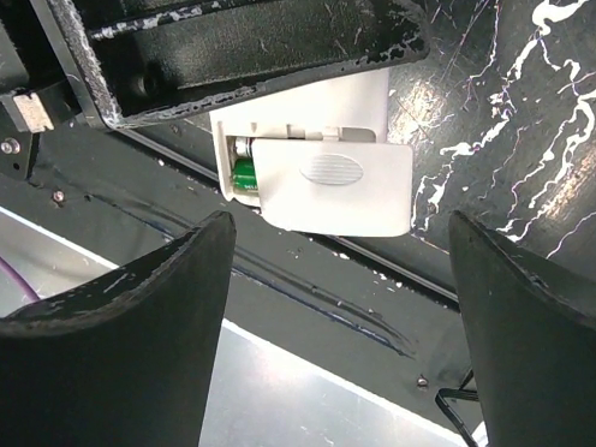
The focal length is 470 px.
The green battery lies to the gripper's left.
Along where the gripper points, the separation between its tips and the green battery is 1.4 centimetres.
